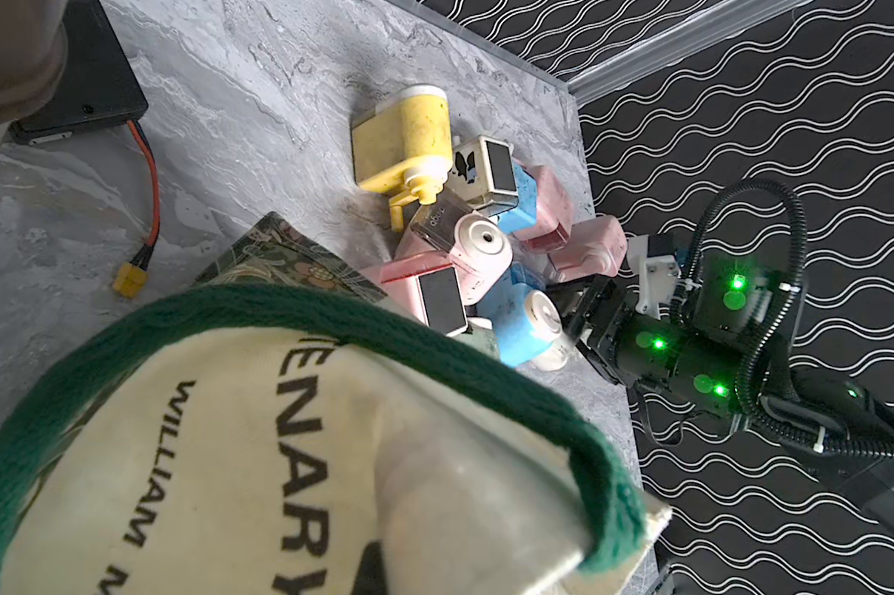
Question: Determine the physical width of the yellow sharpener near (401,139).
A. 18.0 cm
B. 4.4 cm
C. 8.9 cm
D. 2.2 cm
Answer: C.

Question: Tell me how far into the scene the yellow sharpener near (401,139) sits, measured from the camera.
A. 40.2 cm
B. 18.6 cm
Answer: A.

